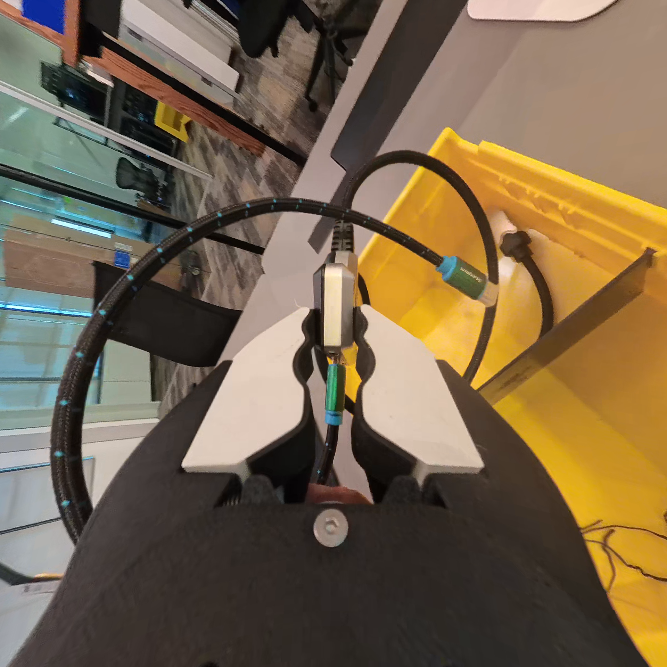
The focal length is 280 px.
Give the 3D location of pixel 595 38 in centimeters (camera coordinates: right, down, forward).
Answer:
(21.0, -23.6, 22.4)

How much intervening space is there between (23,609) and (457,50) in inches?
205.16

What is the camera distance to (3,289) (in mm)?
4469

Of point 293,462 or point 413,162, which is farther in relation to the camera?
point 413,162

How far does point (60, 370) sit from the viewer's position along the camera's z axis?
168.89 inches

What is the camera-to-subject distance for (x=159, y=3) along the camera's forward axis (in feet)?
8.73

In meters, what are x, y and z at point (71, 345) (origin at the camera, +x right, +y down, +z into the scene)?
(-4.266, 0.189, 4.548)

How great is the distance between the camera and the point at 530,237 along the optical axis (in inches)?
9.57

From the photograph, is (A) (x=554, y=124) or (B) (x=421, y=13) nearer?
(A) (x=554, y=124)

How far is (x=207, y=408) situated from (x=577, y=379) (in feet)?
0.84

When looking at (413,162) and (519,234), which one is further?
(519,234)

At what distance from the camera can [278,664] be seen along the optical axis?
0.04 metres

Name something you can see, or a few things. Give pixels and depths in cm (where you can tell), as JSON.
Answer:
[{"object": "braided cable", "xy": [119, 296]}, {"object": "small silver-gold HDMI switch", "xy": [334, 306], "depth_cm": 12.2}, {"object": "green-and-blue plug", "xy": [334, 393], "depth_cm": 14.6}, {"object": "plain black cable", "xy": [493, 254]}, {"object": "yellow bin", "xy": [541, 202], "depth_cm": 18.3}]

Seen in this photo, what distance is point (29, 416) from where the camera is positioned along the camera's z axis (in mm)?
3641

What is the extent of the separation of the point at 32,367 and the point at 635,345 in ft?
19.94

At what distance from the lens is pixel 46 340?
4.43 metres

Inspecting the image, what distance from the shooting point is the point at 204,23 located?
2.90m

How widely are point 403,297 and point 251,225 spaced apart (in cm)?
247.2
